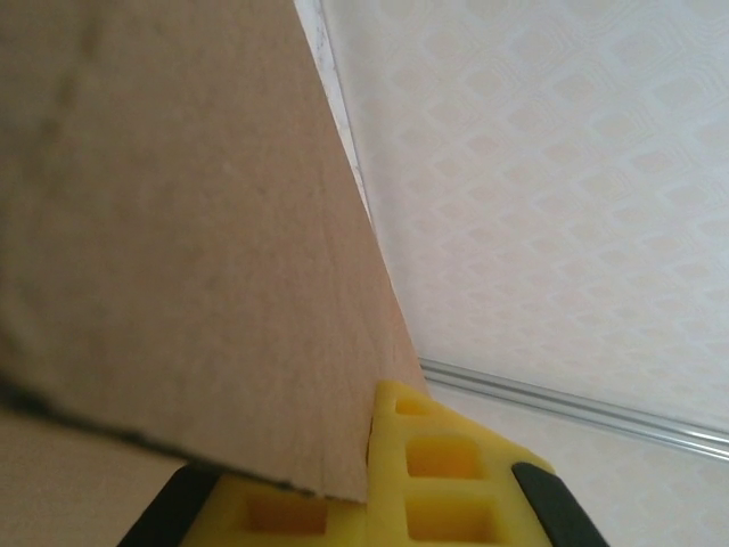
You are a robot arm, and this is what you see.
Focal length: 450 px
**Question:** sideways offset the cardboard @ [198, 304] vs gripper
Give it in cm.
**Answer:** left: 1.8 cm

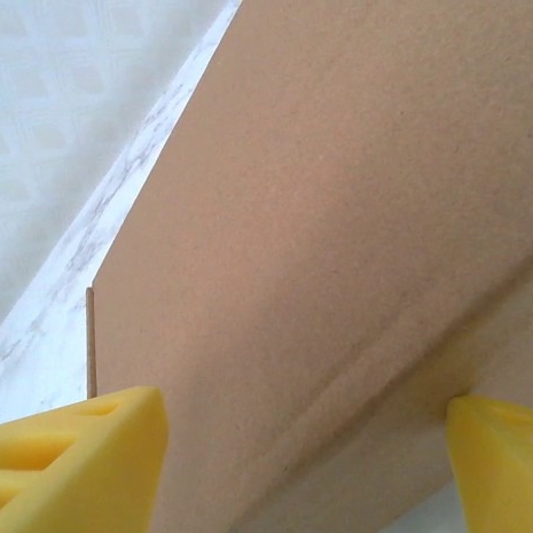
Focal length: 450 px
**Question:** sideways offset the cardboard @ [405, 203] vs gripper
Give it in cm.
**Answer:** right: 1.8 cm

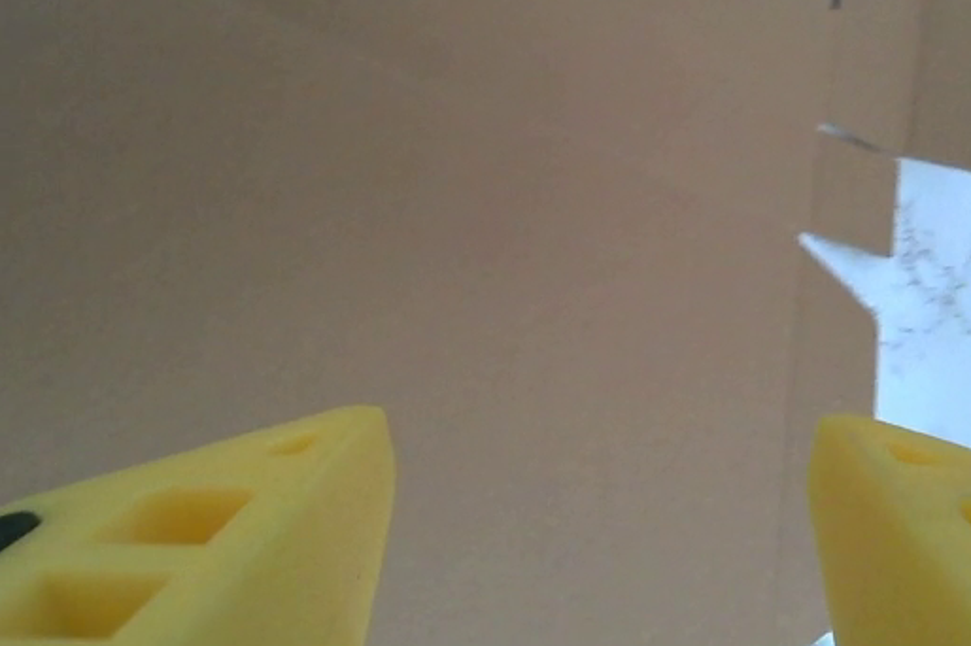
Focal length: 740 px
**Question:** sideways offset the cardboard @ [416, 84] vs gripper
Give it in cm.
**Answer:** left: 5.0 cm

